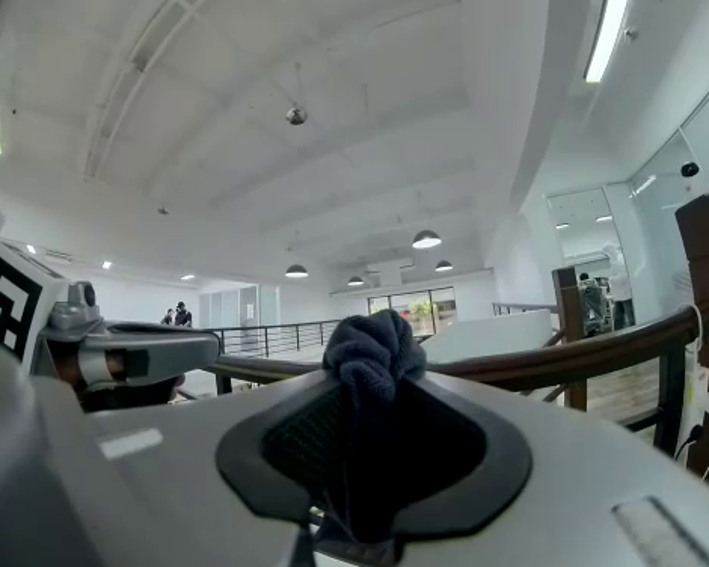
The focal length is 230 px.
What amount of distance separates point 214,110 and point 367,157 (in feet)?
7.553

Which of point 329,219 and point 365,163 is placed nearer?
point 365,163

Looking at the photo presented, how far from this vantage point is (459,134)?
9.056 ft

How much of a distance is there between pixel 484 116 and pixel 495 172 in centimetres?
66.2

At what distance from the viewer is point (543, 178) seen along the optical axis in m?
2.145

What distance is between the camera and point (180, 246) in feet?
13.824

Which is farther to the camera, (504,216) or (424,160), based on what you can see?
(424,160)

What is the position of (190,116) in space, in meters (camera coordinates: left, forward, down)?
(2.170, 2.165, -2.040)

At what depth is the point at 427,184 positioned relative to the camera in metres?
4.023

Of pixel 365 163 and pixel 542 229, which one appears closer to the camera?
pixel 542 229

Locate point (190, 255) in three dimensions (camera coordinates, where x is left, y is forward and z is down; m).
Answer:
(3.556, 4.435, -0.526)

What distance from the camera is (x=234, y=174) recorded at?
3.465 meters

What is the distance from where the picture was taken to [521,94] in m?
0.861

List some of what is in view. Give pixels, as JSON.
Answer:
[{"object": "handrail", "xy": [602, 350]}, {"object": "cloth", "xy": [373, 359]}]

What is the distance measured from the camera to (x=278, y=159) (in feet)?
10.655

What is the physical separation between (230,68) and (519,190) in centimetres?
327.0

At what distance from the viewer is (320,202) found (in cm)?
458.4

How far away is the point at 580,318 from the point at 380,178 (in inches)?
144.57
